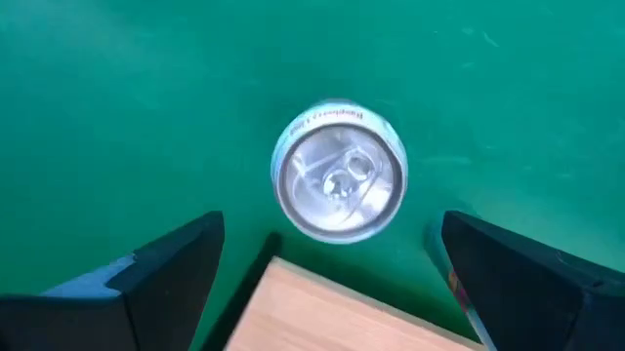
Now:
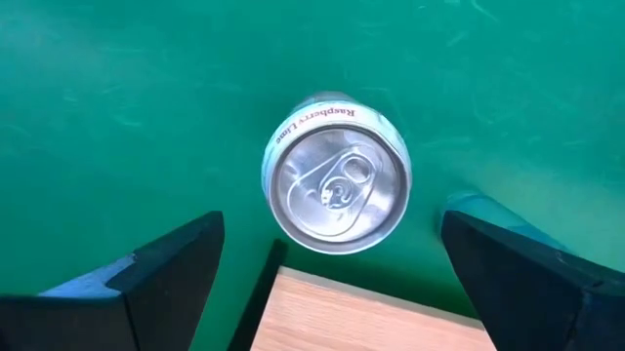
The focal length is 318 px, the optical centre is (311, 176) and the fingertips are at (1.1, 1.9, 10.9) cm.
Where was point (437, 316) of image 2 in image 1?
[413, 322]
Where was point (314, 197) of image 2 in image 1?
[317, 187]
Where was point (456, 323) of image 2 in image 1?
[431, 332]
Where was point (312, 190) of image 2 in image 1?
[315, 181]
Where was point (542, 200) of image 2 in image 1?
[531, 226]
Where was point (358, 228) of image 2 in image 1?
[354, 221]
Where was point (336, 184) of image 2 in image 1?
[338, 177]
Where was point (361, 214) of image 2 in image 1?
[358, 207]
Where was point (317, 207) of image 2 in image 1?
[318, 197]
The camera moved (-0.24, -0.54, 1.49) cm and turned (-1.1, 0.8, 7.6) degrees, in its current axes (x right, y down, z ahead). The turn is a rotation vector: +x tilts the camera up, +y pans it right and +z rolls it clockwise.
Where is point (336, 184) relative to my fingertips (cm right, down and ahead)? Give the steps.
Same point in image 1: (338, 177)
Lens distortion: small, but the point shifts too little to triangulate reliably
Depth ~ 12.7 cm
Right of the camera = (x - centre x) * depth / focal length = (336 - 311) * 12.7 / 318 = 1.0 cm
Down from the camera = (y - centre y) * depth / focal length = (184 - 176) * 12.7 / 318 = 0.3 cm
Offset = (right, down, depth) - fingertips = (1.0, 0.3, 12.7) - (1.1, 1.9, 10.9) = (-0.1, -1.6, 1.8) cm
Would closing now pinch that exact spot? no
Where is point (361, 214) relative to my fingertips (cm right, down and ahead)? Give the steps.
Same point in image 1: (358, 207)
Lens distortion: small, but the point shifts too little to triangulate reliably
Depth ~ 13.0 cm
Right of the camera = (x - centre x) * depth / focal length = (361 - 311) * 13.0 / 318 = 2.0 cm
Down from the camera = (y - centre y) * depth / focal length = (214 - 176) * 13.0 / 318 = 1.6 cm
Offset = (right, down, depth) - fingertips = (2.0, 1.6, 13.0) - (1.1, 1.9, 10.9) = (0.9, -0.3, 2.1) cm
Would closing now pinch that exact spot? no
